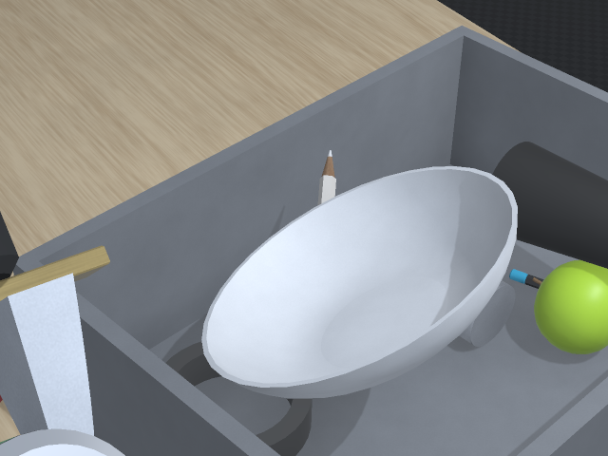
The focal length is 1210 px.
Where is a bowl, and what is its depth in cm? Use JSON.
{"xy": [364, 284], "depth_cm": 71.7}
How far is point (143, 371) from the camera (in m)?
0.621
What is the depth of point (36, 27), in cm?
114.1
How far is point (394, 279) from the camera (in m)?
0.706
